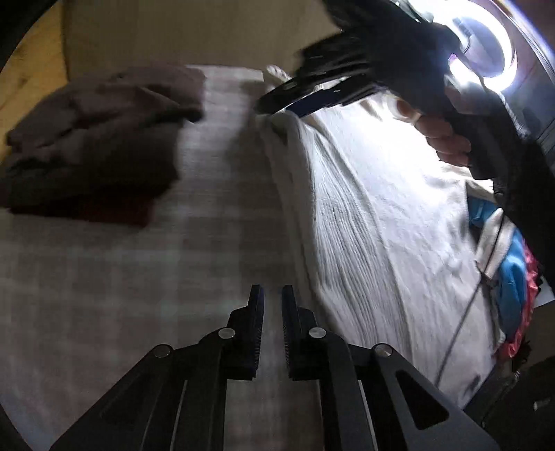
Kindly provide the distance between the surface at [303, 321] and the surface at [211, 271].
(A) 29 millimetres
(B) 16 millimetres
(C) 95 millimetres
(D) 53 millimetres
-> C
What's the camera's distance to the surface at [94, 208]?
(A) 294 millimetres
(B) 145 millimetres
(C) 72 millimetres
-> B
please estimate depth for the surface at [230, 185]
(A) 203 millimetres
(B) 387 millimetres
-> A
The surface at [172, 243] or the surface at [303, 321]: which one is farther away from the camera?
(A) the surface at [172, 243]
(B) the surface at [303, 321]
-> A
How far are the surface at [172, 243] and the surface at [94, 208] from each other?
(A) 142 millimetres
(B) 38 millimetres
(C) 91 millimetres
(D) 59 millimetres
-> C
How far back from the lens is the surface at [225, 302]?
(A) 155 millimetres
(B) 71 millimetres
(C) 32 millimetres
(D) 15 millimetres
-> A
